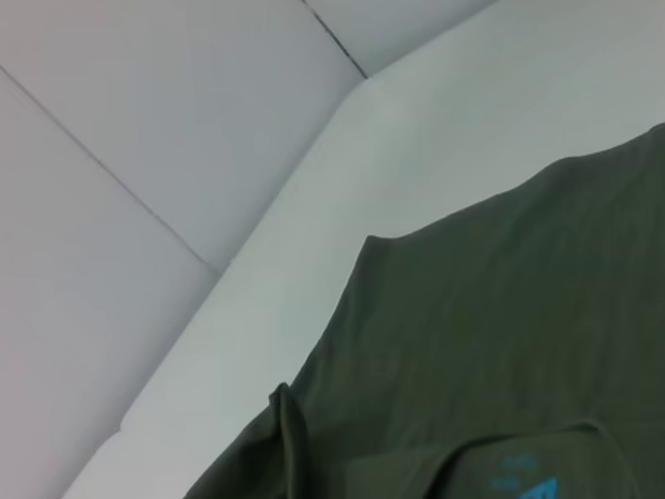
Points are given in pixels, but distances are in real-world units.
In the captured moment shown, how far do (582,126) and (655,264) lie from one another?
0.698 feet

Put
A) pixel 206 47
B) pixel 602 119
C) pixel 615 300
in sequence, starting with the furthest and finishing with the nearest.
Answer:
pixel 206 47 > pixel 602 119 > pixel 615 300

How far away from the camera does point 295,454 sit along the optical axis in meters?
0.549

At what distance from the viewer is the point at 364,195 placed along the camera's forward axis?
0.886 m

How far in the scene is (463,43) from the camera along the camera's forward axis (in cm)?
103.1

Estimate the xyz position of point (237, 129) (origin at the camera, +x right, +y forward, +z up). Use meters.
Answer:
(-0.117, 1.118, 0.148)

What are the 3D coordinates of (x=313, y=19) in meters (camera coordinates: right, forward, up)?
(-0.025, 1.211, 0.306)

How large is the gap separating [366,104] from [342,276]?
0.420m

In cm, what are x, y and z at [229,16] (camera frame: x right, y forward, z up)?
(-12.6, 113.3, 28.8)

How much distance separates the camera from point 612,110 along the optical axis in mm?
633

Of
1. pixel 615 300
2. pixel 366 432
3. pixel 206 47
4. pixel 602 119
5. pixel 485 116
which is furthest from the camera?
pixel 206 47

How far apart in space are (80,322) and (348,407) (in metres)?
0.453

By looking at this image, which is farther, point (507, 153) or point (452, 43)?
point (452, 43)

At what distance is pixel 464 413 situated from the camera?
1.593 feet

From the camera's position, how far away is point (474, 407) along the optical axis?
482 mm

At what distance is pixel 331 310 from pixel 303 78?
538 millimetres

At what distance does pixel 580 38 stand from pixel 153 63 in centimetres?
50.5

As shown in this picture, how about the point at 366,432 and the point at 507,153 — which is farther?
the point at 507,153

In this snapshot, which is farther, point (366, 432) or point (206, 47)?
point (206, 47)

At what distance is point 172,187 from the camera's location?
1046mm

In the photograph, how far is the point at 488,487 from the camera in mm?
424

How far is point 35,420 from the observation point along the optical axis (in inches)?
35.21

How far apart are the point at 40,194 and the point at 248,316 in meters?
0.258
